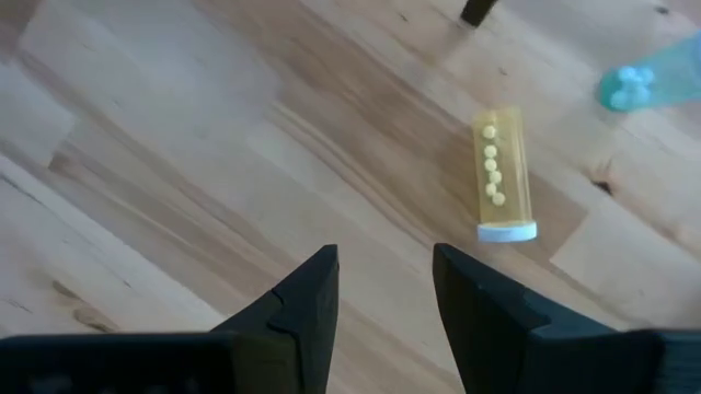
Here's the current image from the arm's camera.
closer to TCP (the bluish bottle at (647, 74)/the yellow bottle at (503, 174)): The yellow bottle
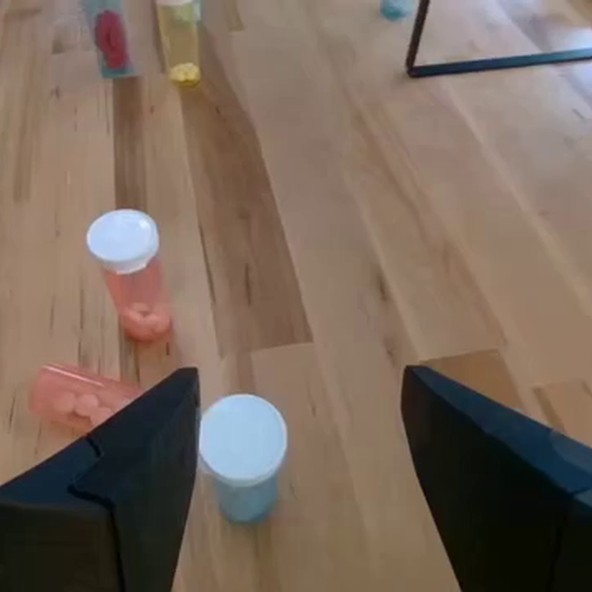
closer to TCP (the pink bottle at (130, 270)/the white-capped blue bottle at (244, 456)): The white-capped blue bottle
